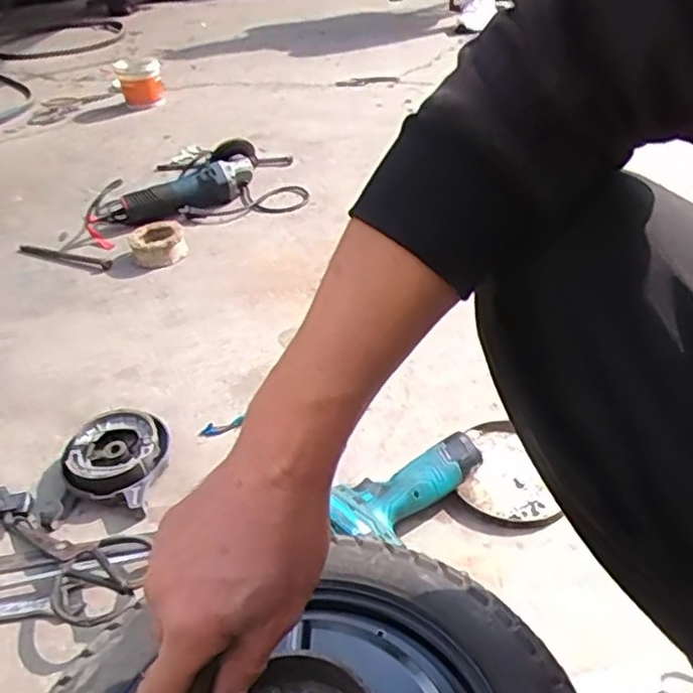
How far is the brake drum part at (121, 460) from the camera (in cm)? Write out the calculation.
Edges: (60, 459), (168, 459)
Real size ≈ 12.8 cm
Apparent size = 168 − 60 = 108 px
Focal length ≈ 680 px
Depth = focal length × real size / apparent size = 680 × 12.8 / 108 = 80.6 cm
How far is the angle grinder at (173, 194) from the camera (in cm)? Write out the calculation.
Edges: (97, 221), (251, 143)
Real size ≈ 34.1 cm
Apparent size = √((251 − 97)² + (221 − 143)²) = 173 px
Depth = focal length × real size / apparent size = 680 × 34.1 / 173 = 134.0 cm
